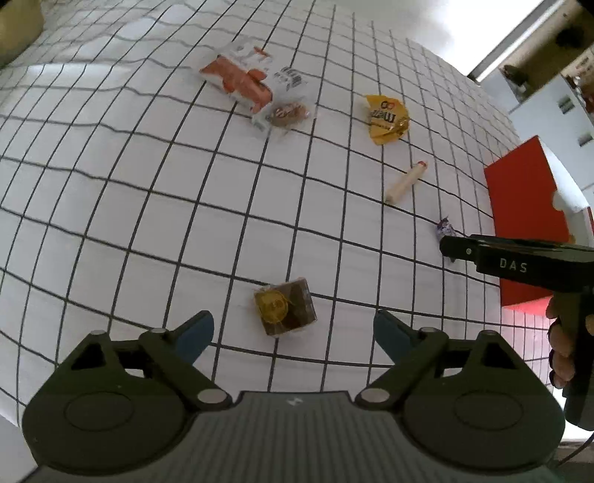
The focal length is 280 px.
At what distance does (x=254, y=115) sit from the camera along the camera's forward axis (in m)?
0.212

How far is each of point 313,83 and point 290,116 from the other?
0.254 feet

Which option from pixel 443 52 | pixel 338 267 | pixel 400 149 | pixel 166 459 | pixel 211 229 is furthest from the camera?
pixel 443 52

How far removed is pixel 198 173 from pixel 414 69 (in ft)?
1.269

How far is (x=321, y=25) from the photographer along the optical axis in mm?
314

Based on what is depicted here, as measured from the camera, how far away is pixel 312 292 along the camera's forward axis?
0.197 m

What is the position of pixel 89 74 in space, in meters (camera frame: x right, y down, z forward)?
(-0.213, -0.181, 0.186)

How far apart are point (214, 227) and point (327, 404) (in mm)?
155

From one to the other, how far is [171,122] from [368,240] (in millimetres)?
193

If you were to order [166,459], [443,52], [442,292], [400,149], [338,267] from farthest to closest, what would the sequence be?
[443,52] → [400,149] → [442,292] → [338,267] → [166,459]

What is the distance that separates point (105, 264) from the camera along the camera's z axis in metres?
0.157

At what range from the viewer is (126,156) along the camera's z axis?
7.10 inches

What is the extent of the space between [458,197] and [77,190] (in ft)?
1.242

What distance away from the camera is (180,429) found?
0.046 m

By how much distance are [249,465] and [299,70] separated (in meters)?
0.326

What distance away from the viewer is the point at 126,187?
0.574ft

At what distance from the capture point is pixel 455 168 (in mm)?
298

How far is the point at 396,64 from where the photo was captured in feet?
1.109

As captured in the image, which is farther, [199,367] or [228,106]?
[228,106]

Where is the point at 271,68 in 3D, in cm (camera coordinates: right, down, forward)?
(-2.1, -16.3, 21.6)

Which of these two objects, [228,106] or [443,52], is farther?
[443,52]

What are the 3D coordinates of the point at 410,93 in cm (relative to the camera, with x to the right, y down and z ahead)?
(16.1, -21.5, 32.0)

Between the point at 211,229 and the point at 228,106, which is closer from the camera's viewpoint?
the point at 211,229
